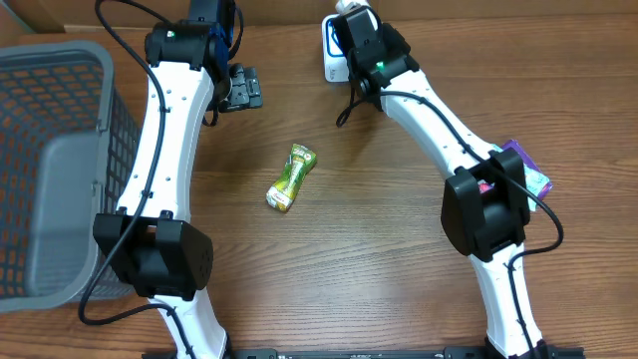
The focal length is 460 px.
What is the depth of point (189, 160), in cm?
50.6
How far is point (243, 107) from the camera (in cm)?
71.2
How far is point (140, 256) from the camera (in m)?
0.50
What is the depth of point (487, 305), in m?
0.65
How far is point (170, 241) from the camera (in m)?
0.44
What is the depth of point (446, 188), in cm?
53.9
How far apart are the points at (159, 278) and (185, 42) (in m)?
0.27
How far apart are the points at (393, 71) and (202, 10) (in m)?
0.27
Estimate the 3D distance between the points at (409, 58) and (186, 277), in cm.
41.9
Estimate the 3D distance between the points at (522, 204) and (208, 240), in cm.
38.0
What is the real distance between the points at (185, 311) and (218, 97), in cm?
29.5
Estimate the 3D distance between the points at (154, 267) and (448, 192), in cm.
34.5
